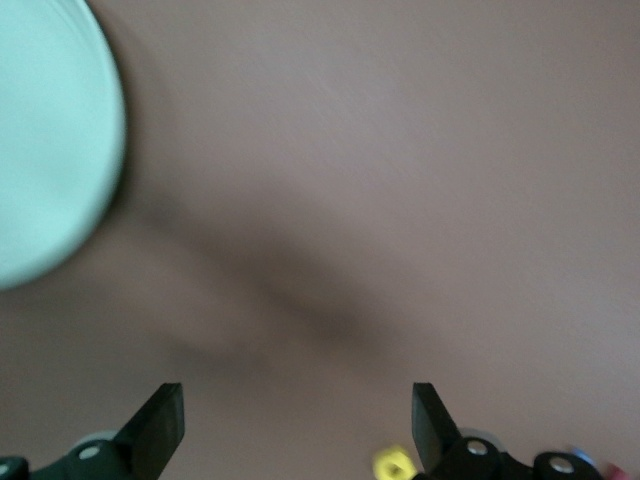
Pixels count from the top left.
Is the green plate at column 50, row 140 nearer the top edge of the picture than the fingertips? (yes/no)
yes

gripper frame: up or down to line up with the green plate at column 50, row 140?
up

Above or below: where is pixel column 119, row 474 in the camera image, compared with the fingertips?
below

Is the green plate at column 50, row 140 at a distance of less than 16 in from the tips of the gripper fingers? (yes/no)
yes

